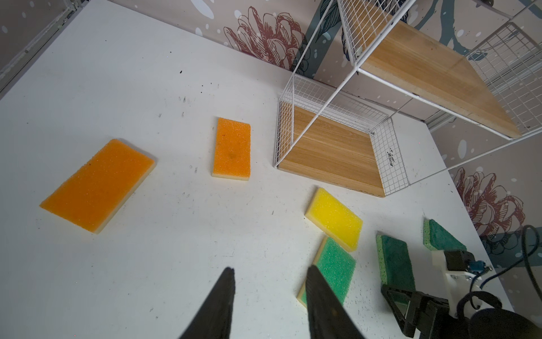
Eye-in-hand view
Q1. Suppose a lens blur is added that grows stronger with distance from the camera. Which of the orange sponge at [91, 195] or the green sponge at [439, 239] would be less blurred? Return JSON.
A1. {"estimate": "the orange sponge"}

Q2. Which way, left or right, should the view swing so the shot moves off the yellow sponge at [328, 213] and onto the orange sponge at [91, 195]? Return JSON.
A2. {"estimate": "left"}

Q3. If this photo were mirrored by mistake, on which side of the orange sponge at [91, 195] would the yellow sponge at [328, 213] appear, left or right? Return JSON.
A3. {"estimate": "left"}

Q4. Suppose I mirror this picture across its horizontal axis. Would the green sponge at [439, 239] then appear on the left or right? Return JSON.
A4. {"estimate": "right"}

Q5. With +z pointing forward from the camera, does the orange sponge at [91, 195] have the lesser z coordinate compared with the green sponge at [439, 239]? Return JSON.
A5. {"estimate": "yes"}

